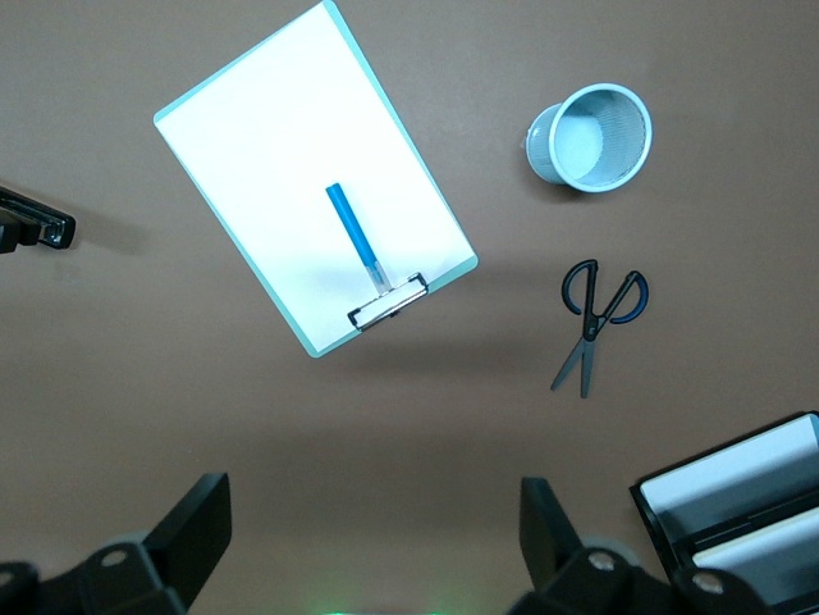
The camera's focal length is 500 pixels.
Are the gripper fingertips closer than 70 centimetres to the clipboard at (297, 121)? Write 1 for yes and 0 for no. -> 1
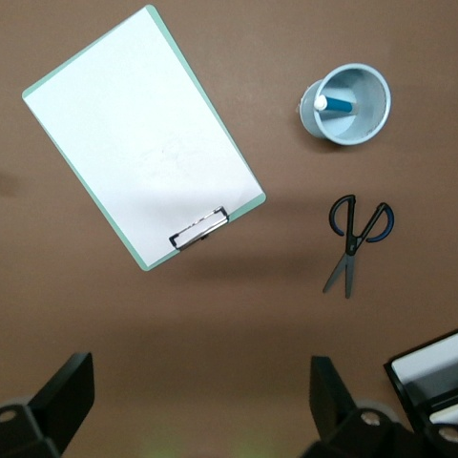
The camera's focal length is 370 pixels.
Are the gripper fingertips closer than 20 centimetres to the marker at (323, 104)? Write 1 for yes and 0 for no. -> 0
